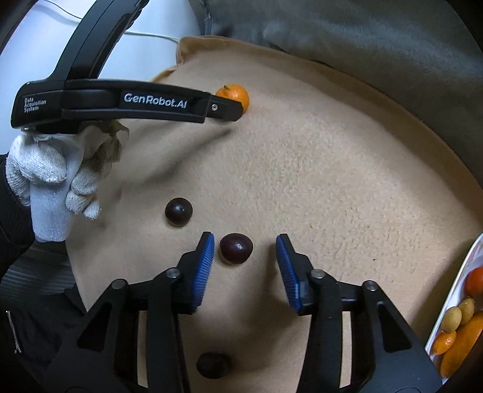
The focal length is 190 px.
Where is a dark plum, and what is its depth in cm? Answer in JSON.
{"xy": [235, 248], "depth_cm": 12.4}
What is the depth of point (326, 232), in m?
0.125
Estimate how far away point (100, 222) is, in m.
0.193
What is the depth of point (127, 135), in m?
0.135
